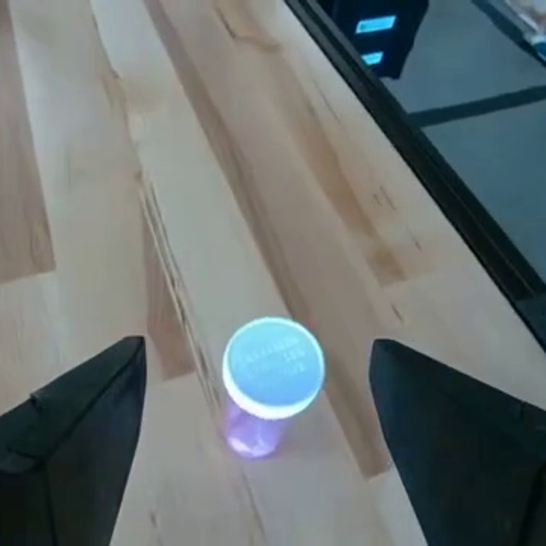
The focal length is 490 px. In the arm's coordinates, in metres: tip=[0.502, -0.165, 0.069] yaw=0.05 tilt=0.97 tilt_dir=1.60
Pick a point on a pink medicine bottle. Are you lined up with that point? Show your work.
Pink medicine bottle: pixel (272, 379)
Spot straight below the gripper: (262, 396)
Error right in the image ≈ 0.002 m
Error up in the image ≈ 0.005 m
Image right, in the arm's axes = (cos(yaw), sin(yaw)) = (cos(0.05), sin(0.05)) = (0.999, 0.050)
Image up, in the arm's axes = (-sin(yaw), cos(yaw)) = (-0.050, 0.999)
Move = error right * image right + error up * image up = 0.002 * (0.999, 0.050) + 0.005 * (-0.050, 0.999) = (0.002, 0.005) m
New position = tip + move = (0.502, -0.165) + (0.002, 0.005) = (0.504, -0.160) m
Length of the move = sqrt(0.002^2 + 0.005^2) = 0.005 m
Lined up (within 0.02 m)? 0.005 < 0.02, so yes
